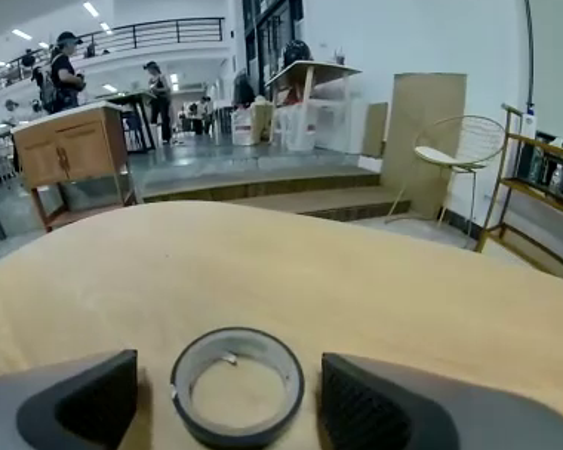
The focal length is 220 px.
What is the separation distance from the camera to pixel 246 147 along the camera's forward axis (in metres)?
2.352

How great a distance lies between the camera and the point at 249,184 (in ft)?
4.576

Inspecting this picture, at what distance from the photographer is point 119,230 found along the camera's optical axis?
0.226m

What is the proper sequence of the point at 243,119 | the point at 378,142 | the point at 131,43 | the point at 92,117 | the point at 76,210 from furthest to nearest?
the point at 131,43 → the point at 243,119 → the point at 378,142 → the point at 76,210 → the point at 92,117

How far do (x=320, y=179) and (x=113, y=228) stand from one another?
58.50 inches

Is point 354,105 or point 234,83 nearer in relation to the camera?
point 354,105

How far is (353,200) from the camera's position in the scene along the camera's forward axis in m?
1.465

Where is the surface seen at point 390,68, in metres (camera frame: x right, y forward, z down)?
(0.934, 1.626, -1.257)

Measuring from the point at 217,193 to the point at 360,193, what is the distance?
3.273 ft

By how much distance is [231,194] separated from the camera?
1362mm

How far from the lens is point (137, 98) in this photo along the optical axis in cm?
201.4

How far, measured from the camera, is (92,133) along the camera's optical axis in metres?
0.860

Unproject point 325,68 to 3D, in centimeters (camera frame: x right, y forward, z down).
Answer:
(41.6, 173.2, -130.5)

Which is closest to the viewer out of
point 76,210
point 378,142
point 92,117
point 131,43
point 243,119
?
point 92,117

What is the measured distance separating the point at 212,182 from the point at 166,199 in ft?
1.043

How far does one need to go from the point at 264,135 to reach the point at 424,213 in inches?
77.00

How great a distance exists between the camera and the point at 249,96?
15.093ft

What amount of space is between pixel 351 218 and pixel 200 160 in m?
1.166

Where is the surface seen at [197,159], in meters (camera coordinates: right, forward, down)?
(-0.664, 1.707, -0.553)

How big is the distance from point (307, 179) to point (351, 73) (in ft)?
3.646

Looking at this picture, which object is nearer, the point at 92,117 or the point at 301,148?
the point at 92,117

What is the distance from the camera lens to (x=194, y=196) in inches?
49.92

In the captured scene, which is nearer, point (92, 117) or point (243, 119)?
point (92, 117)
